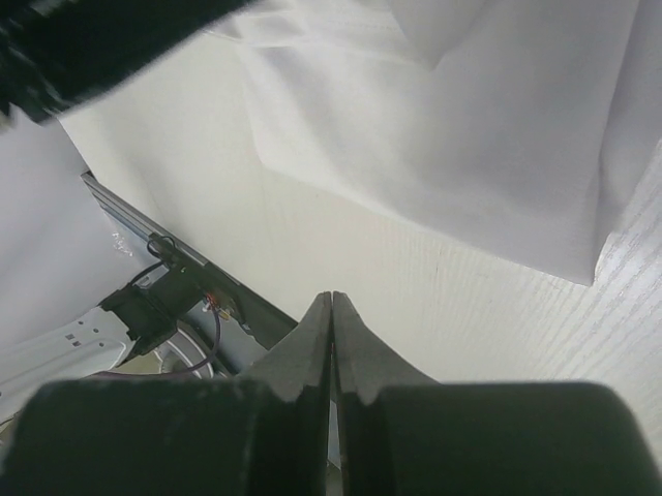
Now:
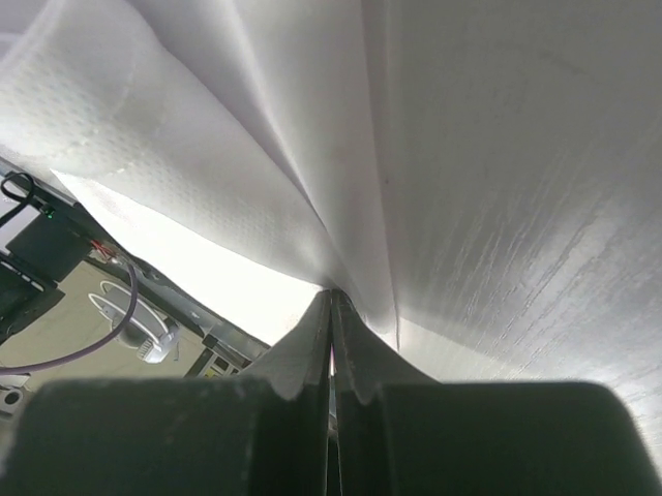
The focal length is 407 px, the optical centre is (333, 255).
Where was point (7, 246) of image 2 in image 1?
[147, 287]
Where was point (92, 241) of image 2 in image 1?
[207, 293]
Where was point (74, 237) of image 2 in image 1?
[196, 288]
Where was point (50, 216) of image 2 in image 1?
[182, 270]
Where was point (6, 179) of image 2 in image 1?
[151, 239]
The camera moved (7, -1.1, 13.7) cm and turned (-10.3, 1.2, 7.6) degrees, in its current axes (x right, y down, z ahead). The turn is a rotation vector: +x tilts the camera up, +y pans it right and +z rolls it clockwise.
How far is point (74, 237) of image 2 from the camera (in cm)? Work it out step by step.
Match in image 1: (196, 288)
Lens distortion: small
Corrected for the turn = (196, 288) rotated by (10.3, -1.2, -7.6) degrees = (188, 233)
Shift in x = 188 - 74 = 114 px
Pixels from centre = 188 - 333 = -145 px
Depth = (focal length × move right - pixels from centre × move ahead) / shift = (407 × 7 - (-145) × 13.7) / 114 = (2849 - (-1986.5)) / 114 = 4835.5 / 114 = 42.4 cm
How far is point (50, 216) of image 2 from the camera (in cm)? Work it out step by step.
Match in image 1: (182, 270)
Lens distortion: small
Corrected for the turn = (182, 270) rotated by (10.3, -1.2, -7.6) degrees = (170, 217)
Shift in x = 170 - 50 = 120 px
Pixels from centre = 170 - 333 = -163 px
Depth = (focal length × move right - pixels from centre × move ahead) / shift = (407 × 7 - (-163) × 13.7) / 120 = (2849 - (-2233.1)) / 120 = 5082.1 / 120 = 42.4 cm
